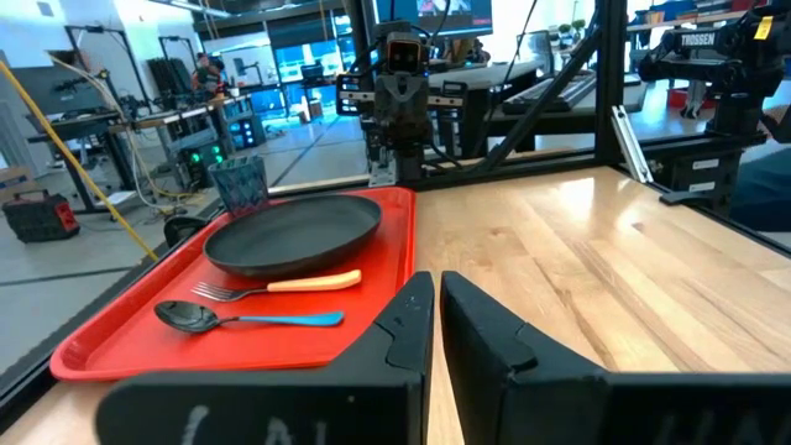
fingertips to the fork at [344, 279] under 20 centimeters? Write 1 for yes and 0 for no. 0
My hand camera: how far up or down to the spoon at [186, 315] from my aim? Round it. In the gripper's frame, the spoon at [186, 315] sits relative to its pointing line, up or down, at 17 centimeters down.
Along the gripper's pointing direction, how far is the fingertip plane from the spoon at [186, 315]? Round it. Moving straight along its axis, the tool tip reaches the level of the spoon at [186, 315] after 26 centimeters.
In this wrist-cam shot, is the spoon at [186, 315] on the left or the right side of the fingers? Measured against the claw, the spoon at [186, 315] lies left.
